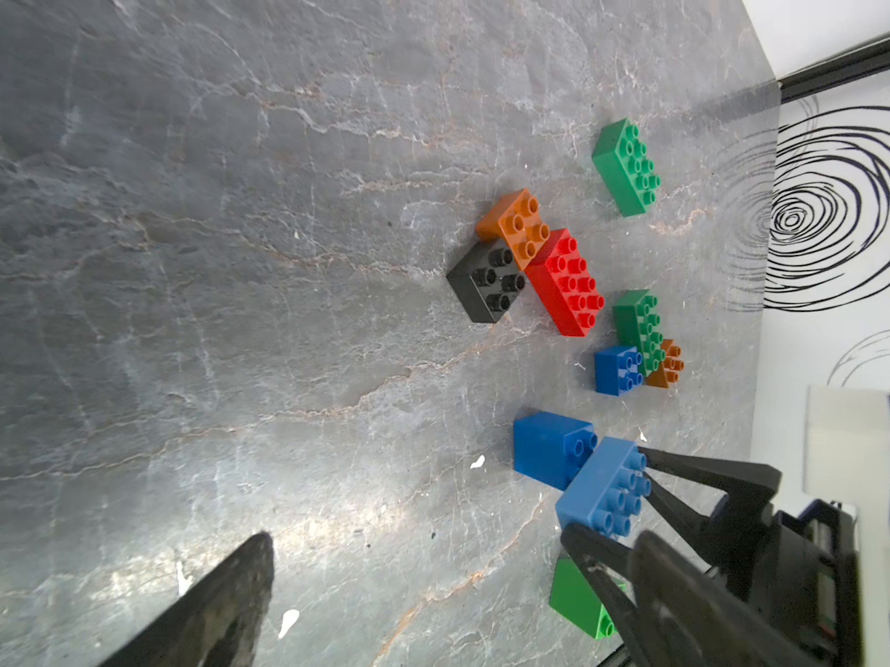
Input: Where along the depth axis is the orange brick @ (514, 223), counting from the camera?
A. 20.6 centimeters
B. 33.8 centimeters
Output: A
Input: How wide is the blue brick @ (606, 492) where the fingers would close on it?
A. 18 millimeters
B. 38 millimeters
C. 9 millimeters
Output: B
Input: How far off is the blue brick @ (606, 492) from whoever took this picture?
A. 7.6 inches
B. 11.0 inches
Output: A
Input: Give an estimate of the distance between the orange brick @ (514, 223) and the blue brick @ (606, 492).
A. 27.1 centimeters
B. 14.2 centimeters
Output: B
